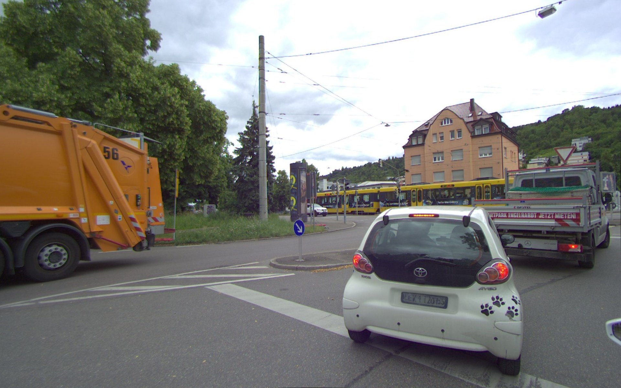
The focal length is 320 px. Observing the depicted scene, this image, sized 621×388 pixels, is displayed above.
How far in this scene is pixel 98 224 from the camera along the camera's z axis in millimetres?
7407

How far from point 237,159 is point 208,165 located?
43.1ft

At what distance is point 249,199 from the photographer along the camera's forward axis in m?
30.7

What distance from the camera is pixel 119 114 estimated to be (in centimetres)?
1412

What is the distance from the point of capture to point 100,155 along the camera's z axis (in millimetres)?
7535

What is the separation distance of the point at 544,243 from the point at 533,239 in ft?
0.70

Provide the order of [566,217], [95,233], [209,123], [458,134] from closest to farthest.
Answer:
1. [566,217]
2. [95,233]
3. [209,123]
4. [458,134]

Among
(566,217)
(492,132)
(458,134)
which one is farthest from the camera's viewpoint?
(458,134)

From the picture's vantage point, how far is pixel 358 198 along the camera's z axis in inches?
1739

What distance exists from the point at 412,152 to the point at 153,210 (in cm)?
5328

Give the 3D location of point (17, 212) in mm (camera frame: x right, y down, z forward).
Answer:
(-5693, 292, 6143)

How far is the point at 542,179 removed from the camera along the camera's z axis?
881 cm

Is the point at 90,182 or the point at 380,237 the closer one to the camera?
the point at 380,237

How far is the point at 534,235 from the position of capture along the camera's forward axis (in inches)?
287

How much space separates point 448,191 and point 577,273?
30117 millimetres

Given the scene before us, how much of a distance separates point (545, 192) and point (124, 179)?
1074cm

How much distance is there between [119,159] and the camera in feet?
26.0

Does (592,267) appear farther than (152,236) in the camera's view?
No

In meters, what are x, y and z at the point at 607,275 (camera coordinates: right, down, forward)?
(5.61, 1.46, 6.06)

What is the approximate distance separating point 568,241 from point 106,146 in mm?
10585

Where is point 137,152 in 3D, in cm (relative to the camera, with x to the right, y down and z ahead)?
(-466, -113, 846)

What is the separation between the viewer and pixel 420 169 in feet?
182

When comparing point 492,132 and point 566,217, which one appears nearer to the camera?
point 566,217
